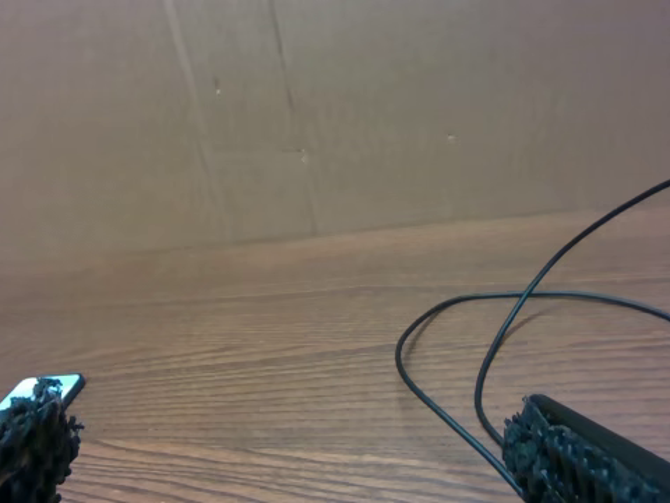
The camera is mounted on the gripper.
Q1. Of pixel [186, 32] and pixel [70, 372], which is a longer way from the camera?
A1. Pixel [186, 32] is further away.

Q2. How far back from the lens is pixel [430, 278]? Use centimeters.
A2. That's 49.2 centimeters.

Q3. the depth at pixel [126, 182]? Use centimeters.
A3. About 68.1 centimeters.

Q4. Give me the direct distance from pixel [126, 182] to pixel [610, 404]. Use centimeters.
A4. My estimate is 66.1 centimeters.

